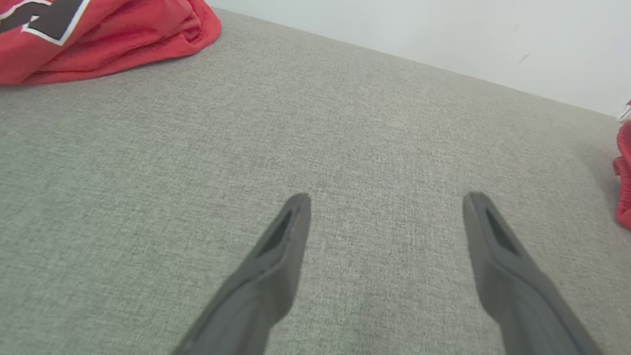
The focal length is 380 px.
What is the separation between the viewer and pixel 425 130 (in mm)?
280

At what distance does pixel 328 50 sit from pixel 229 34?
0.307 feet

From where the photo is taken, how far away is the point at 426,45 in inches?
23.06

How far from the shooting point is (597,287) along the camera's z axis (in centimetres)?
18.9

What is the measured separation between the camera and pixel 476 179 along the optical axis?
0.800 feet

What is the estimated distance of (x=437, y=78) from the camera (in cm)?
38.4

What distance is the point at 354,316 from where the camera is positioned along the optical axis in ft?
0.543

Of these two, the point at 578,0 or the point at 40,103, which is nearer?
the point at 40,103

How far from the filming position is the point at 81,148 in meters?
0.222

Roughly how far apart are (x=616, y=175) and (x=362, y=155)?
0.214 m

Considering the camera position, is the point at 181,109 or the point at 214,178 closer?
the point at 214,178

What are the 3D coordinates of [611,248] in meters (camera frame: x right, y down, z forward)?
(0.188, 0.045, 0.212)

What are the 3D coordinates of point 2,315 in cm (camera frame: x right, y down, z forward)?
(-11.6, 5.2, 15.6)

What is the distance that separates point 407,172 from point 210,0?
0.491 metres

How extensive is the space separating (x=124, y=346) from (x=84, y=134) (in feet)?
0.423

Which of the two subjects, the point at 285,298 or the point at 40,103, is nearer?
the point at 285,298

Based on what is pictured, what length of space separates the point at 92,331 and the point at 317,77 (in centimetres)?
24.0

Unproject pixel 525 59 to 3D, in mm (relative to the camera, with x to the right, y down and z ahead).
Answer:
(334, -190, 568)

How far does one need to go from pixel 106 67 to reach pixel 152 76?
2.7 cm

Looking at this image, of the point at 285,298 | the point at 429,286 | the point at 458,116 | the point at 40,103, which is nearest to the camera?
the point at 285,298

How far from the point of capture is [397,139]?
266 mm

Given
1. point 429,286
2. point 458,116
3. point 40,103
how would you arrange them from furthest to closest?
point 458,116 → point 40,103 → point 429,286

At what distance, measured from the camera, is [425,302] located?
0.173m
